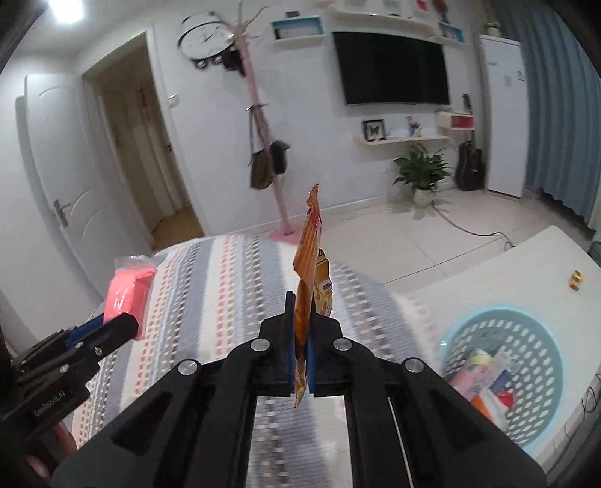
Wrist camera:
Measured from the camera, pixel (248, 193) sits behind pixel (282, 149) by 0.38 m.
The straight-line distance between pixel (175, 241) and pixel (282, 149) is 1.59 m.
Of the pair pixel (245, 211) and pixel (245, 153), the one farther out is pixel (245, 211).
The distance from the camera to pixel (191, 338) is 0.26 m.
Pixel (175, 241) has a depth from the camera of 2.22 m.
Measured point to point, pixel (191, 338) and pixel (248, 193) are 1.63 m apart.
